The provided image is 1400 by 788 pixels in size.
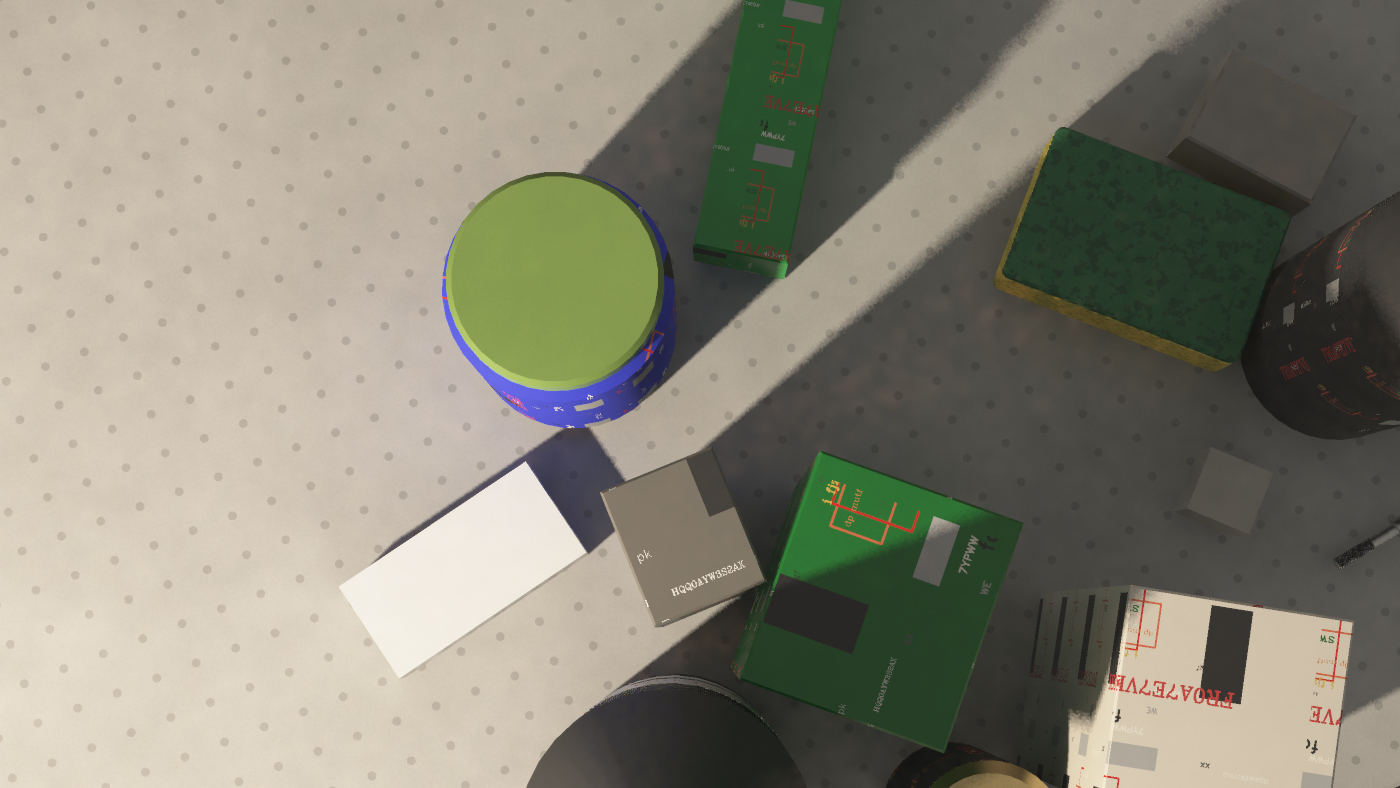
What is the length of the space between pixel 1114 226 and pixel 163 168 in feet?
1.229

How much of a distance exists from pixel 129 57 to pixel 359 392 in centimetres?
16.4

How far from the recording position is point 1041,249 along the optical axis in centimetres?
91.7

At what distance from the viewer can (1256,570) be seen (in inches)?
37.08

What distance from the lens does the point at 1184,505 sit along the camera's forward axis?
927 millimetres

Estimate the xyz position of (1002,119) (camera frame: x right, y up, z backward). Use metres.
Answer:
(0.121, 0.109, -0.959)

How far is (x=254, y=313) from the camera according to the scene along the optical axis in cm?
95.1

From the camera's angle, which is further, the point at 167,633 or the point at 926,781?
the point at 167,633

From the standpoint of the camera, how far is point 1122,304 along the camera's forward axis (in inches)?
36.01

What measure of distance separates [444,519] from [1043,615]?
23.3 cm

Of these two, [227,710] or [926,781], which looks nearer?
[926,781]

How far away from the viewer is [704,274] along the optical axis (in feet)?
3.126

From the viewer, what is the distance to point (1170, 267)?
91.6cm

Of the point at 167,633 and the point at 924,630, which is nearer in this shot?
the point at 924,630

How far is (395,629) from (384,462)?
70mm

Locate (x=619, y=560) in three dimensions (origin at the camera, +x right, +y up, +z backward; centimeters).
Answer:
(-3.2, -6.5, -94.2)

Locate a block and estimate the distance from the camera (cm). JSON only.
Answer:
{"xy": [463, 570], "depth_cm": 91.9}

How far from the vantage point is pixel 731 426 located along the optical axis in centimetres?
94.7
